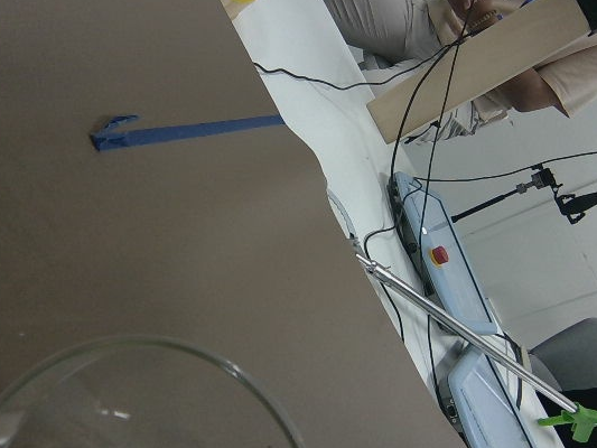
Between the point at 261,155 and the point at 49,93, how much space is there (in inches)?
6.98

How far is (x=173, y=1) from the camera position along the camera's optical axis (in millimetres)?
404

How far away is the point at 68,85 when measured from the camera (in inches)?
10.98

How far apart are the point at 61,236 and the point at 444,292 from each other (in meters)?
0.699

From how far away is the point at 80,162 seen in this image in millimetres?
263

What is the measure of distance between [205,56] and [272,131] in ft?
0.272

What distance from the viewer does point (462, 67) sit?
957 mm

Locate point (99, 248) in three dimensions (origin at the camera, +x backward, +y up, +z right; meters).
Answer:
(-0.251, -0.012, -0.097)

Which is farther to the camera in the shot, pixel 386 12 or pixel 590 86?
pixel 386 12

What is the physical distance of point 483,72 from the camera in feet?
3.095

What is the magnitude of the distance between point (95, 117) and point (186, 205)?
0.237ft

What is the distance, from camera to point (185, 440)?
245 millimetres

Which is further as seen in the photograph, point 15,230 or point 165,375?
point 165,375

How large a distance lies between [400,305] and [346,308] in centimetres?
36.9

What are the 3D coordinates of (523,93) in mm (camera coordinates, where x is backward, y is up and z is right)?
(-1377, 345, 595)

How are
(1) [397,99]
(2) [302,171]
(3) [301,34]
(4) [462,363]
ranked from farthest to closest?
1. (1) [397,99]
2. (3) [301,34]
3. (4) [462,363]
4. (2) [302,171]

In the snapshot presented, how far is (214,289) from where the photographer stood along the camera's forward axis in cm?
30.4

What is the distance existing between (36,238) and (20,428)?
7.9 cm

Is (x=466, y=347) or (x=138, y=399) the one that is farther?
(x=466, y=347)

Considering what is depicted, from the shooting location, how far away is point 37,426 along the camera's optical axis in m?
0.195

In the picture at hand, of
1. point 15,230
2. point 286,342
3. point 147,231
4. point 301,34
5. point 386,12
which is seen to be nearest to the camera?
point 15,230

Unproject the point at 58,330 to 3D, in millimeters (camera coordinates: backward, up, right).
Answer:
(-217, -45, -101)

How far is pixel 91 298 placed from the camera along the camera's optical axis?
236 millimetres
